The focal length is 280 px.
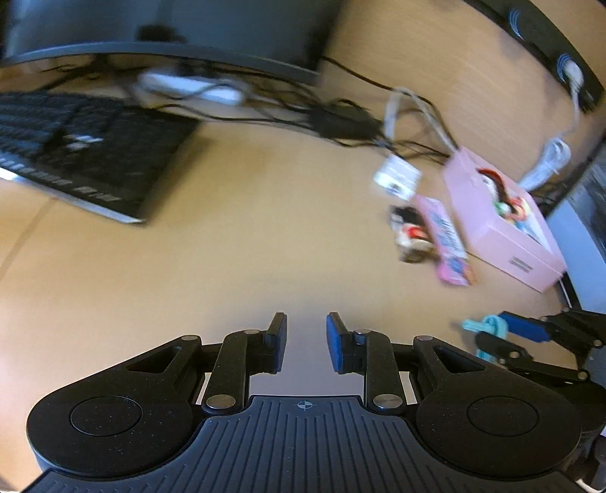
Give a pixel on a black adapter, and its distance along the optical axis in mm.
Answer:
(341, 121), 368 mm

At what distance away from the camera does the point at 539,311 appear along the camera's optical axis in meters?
0.296

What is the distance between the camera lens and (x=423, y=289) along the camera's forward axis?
245mm

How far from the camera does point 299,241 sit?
0.234m

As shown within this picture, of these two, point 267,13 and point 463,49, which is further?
point 463,49

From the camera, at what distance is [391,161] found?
0.361 metres

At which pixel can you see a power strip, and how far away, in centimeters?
[189, 85], 32.8 centimeters

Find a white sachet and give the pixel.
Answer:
[396, 178]

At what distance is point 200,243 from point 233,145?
0.143 meters

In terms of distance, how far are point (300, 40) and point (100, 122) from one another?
21.8 centimetres

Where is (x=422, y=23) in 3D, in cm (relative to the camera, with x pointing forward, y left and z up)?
(32.1, -19.8, 37.9)

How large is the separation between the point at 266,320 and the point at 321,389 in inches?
2.28

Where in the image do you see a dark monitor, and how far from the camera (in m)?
[170, 30], 0.210 m

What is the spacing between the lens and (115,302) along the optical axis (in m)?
0.153

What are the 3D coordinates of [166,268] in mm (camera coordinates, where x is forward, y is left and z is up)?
(181, 95, -11)

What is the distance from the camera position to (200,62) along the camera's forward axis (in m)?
0.328

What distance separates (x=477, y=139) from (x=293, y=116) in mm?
347

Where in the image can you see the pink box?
[499,220]

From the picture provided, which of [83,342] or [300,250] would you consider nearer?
[83,342]

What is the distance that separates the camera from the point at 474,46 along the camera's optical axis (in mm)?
315

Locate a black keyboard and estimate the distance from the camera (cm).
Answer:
(76, 151), 17.8 cm

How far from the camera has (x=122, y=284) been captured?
16.2 centimetres
